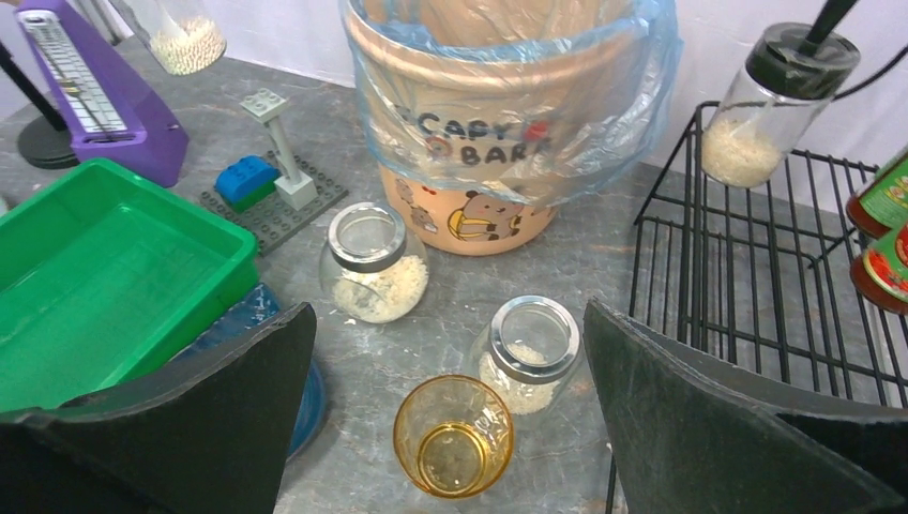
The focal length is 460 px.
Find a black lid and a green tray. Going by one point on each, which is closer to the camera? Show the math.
Black lid: at (802, 75), depth ≈ 30.7 cm
Green tray: at (127, 267), depth ≈ 49.7 cm
Depths: 30.7 < 49.7
Closer: black lid
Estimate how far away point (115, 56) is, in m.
0.50
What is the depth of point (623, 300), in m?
0.49
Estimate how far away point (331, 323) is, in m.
0.47
